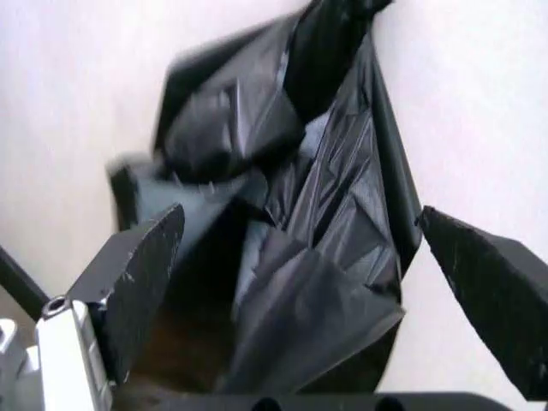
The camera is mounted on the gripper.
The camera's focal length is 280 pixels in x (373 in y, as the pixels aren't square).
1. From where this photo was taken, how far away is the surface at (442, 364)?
It's roughly 30.9 cm from the lens.
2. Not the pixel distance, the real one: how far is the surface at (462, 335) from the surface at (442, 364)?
Just about 3.4 cm.
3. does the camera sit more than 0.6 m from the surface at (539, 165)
No
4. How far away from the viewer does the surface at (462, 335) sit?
29.9 cm from the camera.
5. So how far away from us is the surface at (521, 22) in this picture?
Approximately 25.7 cm.
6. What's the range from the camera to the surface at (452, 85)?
Its depth is about 28.0 cm.
